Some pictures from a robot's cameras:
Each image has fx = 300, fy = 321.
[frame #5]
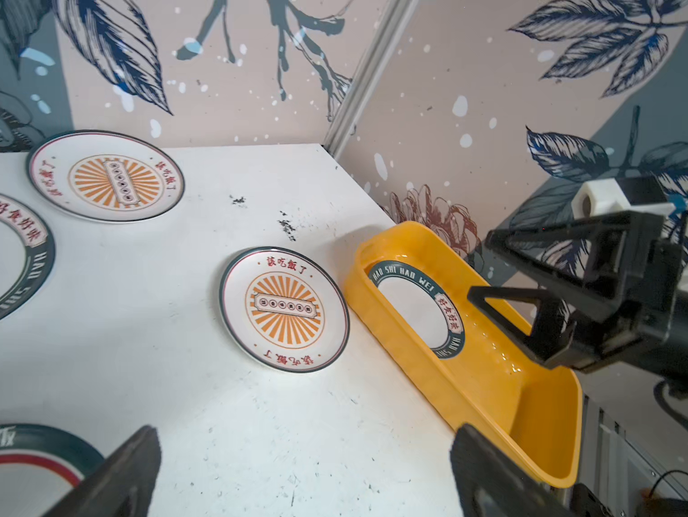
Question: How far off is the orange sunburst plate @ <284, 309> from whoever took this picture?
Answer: 41 cm

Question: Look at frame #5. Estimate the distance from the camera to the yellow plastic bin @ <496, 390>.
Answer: 48 cm

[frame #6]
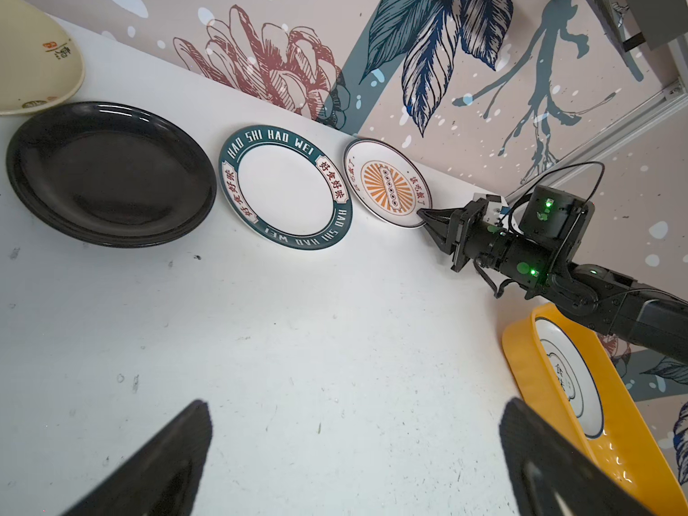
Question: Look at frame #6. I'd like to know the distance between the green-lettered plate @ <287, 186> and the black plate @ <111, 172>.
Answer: 18 cm

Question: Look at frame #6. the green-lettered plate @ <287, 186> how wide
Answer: 18 cm

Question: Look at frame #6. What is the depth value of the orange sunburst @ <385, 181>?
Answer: 54 cm

